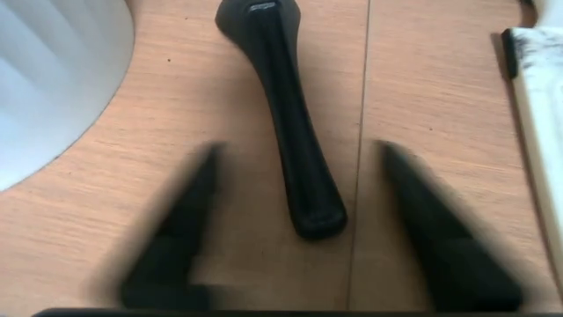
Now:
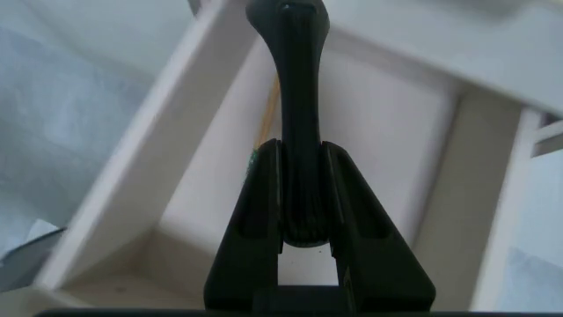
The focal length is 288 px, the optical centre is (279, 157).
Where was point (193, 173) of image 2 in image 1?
out of view
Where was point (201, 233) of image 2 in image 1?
out of view
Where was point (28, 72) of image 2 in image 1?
out of view
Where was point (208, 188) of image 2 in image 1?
out of view
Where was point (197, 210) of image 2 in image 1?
out of view
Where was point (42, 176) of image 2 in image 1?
out of view
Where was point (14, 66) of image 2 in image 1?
out of view
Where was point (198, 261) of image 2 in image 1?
out of view
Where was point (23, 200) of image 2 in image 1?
out of view
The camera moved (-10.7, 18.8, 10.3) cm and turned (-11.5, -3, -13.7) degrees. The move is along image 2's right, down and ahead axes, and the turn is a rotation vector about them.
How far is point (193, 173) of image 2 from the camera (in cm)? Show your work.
Same point in image 1: out of view, so can't triangulate
Depth by eye ≈ 40.0 cm
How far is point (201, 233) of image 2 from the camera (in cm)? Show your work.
Same point in image 1: out of view, so can't triangulate
Depth by eye ≈ 38.8 cm
